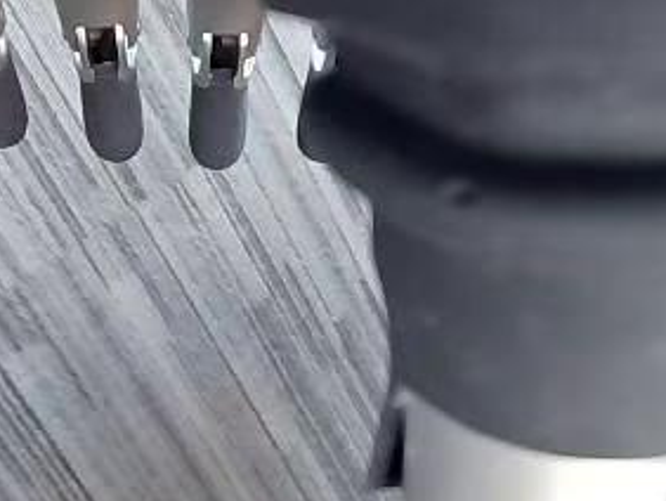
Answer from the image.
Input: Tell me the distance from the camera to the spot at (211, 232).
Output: 68.6 centimetres.
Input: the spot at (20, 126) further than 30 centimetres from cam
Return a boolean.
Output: False
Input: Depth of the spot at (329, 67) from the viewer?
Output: 6.3 centimetres.
